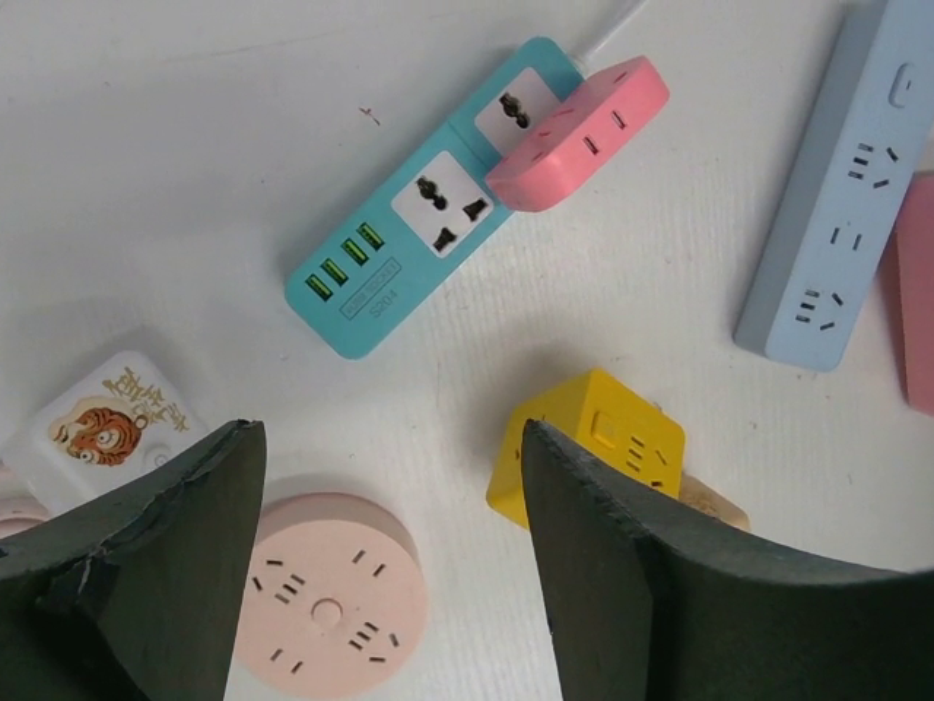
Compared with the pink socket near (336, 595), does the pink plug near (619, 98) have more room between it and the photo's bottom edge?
yes
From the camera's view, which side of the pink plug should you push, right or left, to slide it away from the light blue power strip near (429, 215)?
left
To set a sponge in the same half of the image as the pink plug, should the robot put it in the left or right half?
right
